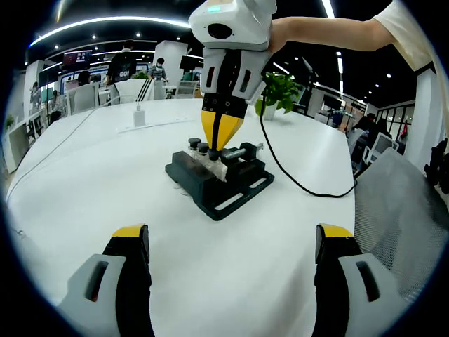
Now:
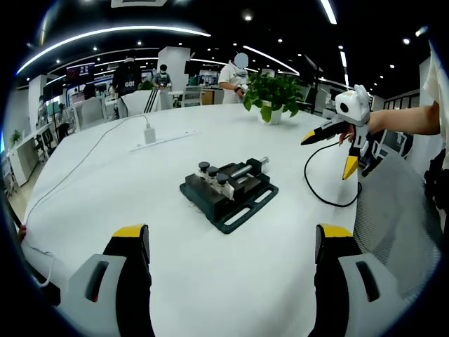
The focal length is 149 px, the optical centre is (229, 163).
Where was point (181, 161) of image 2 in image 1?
[169, 144]
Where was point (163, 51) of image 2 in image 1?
[161, 45]
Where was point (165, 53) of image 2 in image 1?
[163, 46]
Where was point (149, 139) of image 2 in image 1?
[138, 121]
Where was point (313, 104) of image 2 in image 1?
[306, 107]
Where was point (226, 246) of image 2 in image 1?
[216, 233]
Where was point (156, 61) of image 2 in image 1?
[152, 54]
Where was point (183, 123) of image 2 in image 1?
[175, 112]
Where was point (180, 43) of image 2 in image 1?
[178, 38]
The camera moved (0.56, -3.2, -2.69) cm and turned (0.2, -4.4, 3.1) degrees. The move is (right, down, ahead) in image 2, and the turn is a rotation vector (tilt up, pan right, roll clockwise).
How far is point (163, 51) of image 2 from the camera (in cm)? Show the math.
Match in image 1: (161, 45)
Lens distortion: too large to triangulate
Depth ≈ 407.2 cm
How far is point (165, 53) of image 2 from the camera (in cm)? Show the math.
Match in image 1: (163, 46)
Lens distortion: too large to triangulate
Depth ≈ 412.0 cm
